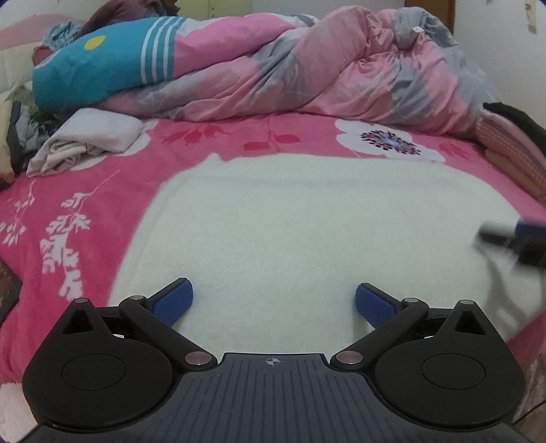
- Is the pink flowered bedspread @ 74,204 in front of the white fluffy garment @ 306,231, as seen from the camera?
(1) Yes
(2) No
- 2
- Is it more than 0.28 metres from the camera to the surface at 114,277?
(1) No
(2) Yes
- 1
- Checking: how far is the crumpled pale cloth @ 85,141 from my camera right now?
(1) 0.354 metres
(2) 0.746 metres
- 1
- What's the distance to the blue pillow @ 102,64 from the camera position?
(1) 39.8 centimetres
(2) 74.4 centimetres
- 1
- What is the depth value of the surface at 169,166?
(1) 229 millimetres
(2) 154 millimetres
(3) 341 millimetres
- 3
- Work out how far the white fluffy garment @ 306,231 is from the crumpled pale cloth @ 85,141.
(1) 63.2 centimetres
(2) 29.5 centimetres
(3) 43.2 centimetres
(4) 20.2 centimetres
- 3
